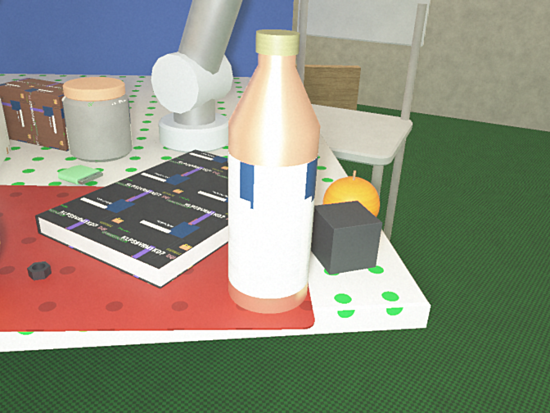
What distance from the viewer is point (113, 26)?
111.8 cm

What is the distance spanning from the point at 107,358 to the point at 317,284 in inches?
40.06

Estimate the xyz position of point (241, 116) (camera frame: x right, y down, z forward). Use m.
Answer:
(-0.024, -0.062, 0.359)

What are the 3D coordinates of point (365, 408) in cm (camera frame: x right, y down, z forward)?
(21.0, 46.8, 119.1)

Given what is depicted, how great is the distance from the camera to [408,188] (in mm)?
2341

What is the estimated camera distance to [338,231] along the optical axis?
1.483 feet

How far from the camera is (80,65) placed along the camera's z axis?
1144 millimetres

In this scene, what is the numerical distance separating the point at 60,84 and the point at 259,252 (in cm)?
51.1

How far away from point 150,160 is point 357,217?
35.1cm

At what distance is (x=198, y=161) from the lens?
2.125 feet

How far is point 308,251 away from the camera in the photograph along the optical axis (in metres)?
0.411

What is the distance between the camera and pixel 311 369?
1298 millimetres

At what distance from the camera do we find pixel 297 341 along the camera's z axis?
139.0cm

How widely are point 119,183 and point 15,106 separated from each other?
0.270 m

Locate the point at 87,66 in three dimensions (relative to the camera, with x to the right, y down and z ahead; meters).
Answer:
(-0.417, -0.310, 1.148)

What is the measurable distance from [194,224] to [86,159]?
0.869 ft

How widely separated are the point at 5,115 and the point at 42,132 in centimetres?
6.7

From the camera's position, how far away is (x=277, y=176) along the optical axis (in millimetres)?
361
